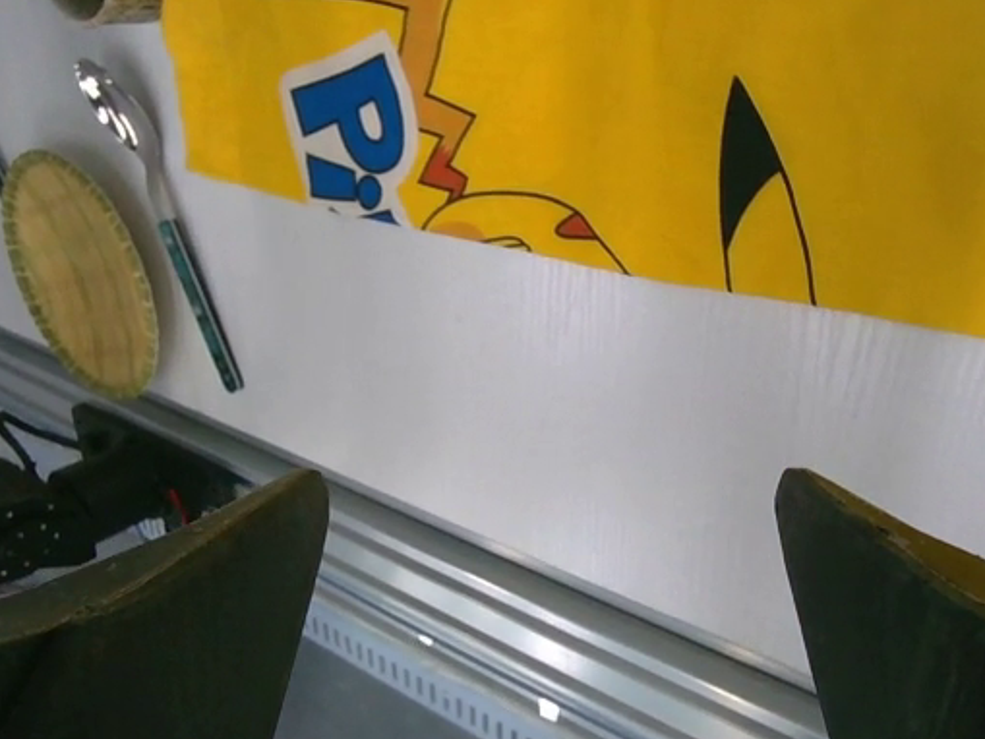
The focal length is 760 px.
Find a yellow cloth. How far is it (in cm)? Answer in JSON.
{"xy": [656, 89], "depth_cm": 28.1}
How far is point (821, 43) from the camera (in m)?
0.25
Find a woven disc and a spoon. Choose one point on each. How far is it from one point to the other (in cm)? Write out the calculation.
Woven disc: at (76, 262), depth ≈ 54.6 cm
Spoon: at (115, 107), depth ≈ 44.1 cm
Gap across the image ≈ 11.9 cm
Depth gap = 54.6 - 44.1 = 10.5 cm
Distance = √(gap across the image² + depth gap²) = √(11.9² + 10.5²) = 15.9 cm
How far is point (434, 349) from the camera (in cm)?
39.3
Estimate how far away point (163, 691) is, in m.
0.09
